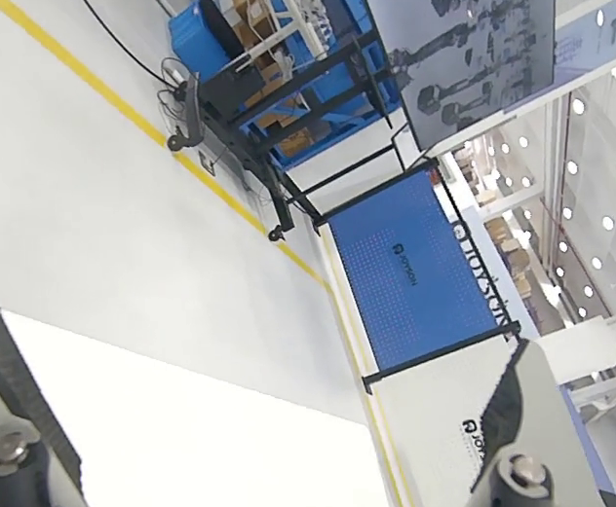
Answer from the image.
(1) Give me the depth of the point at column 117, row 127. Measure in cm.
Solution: ~184.8 cm
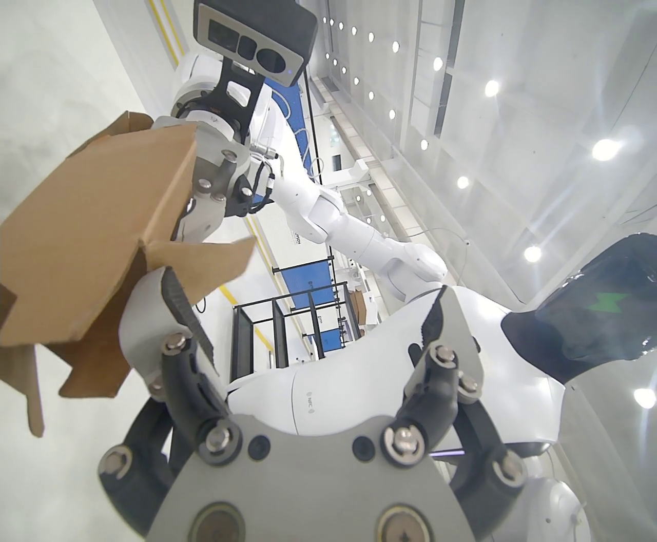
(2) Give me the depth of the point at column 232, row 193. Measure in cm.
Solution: ~18.0 cm
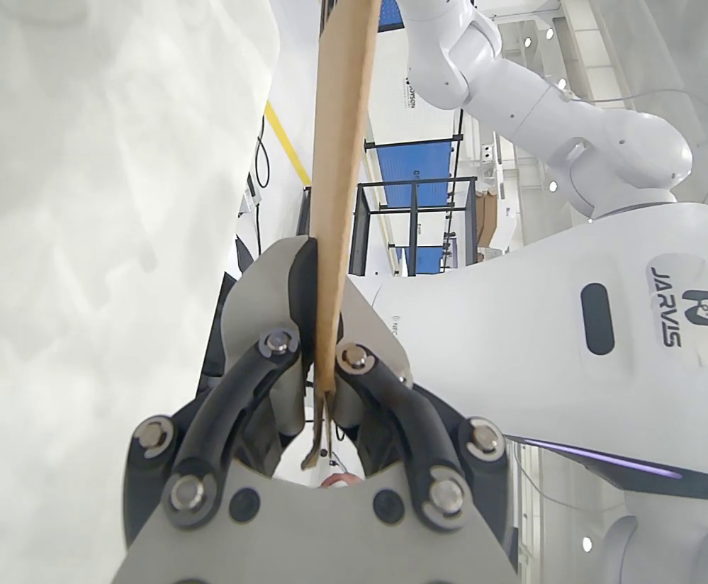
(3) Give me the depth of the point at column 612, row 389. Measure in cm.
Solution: ~32.3 cm
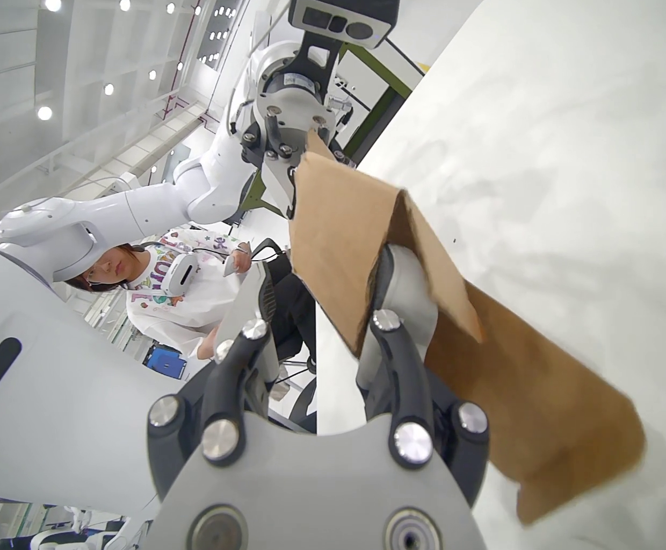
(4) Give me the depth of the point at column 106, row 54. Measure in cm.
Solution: ~346.9 cm
